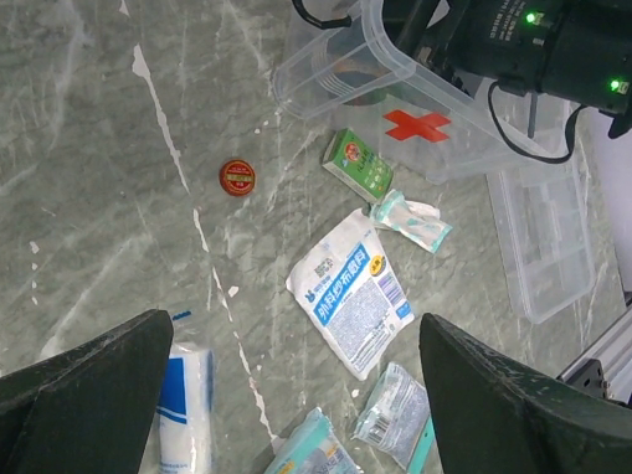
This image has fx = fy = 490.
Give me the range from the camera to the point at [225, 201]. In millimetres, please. Roughly 351 millimetres
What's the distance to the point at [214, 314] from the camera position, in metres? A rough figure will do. Roughly 0.34 metres
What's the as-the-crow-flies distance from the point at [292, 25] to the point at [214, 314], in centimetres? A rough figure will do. Roughly 24 centimetres
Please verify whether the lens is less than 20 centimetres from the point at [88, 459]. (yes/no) Yes
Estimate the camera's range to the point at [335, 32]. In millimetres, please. Roughly 338 millimetres
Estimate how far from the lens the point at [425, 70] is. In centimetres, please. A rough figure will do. Roughly 31 centimetres
